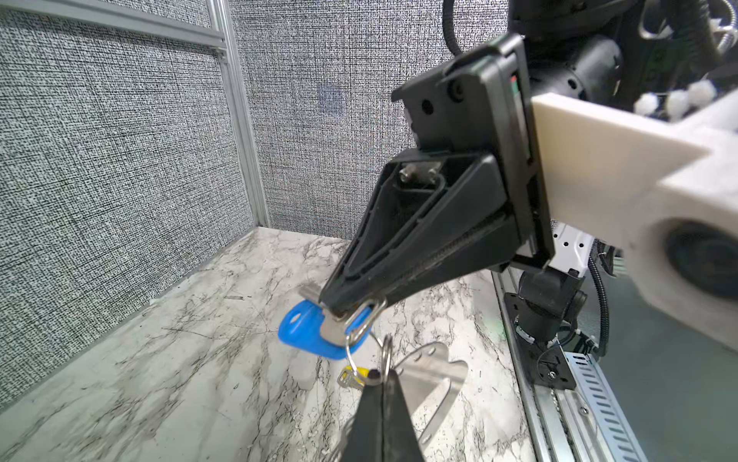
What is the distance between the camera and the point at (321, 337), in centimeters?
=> The camera is 9.6 centimeters from the point at (321, 337).
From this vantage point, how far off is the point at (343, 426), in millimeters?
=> 348 millimeters, roughly.
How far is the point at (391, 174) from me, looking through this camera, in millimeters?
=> Close to 132 millimeters.
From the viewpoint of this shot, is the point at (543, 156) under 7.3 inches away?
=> Yes
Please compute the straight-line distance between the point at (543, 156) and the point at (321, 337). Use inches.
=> I get 4.4 inches.
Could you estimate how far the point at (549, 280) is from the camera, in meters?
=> It's 0.398 meters away.
